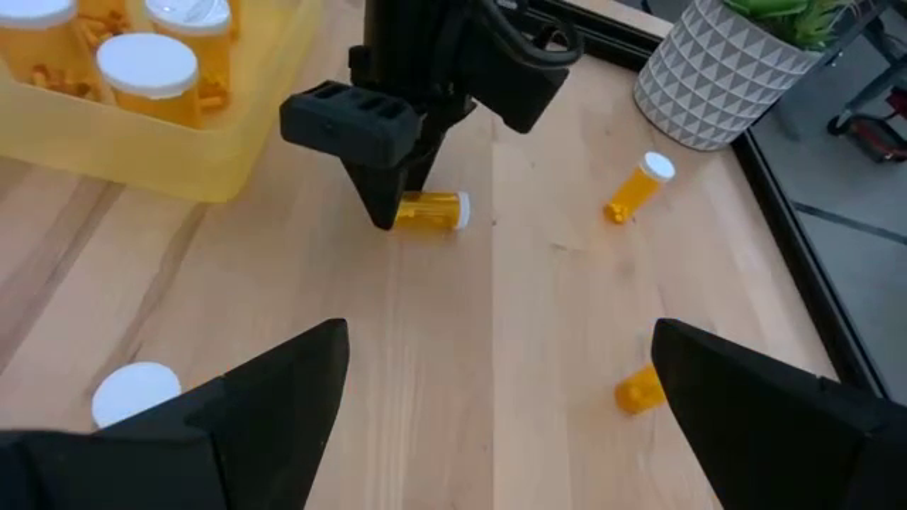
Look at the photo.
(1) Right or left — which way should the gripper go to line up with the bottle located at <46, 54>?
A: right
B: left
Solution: B
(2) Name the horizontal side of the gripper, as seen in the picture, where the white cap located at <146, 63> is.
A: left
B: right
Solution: A
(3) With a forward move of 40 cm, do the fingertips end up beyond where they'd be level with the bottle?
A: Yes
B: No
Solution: A
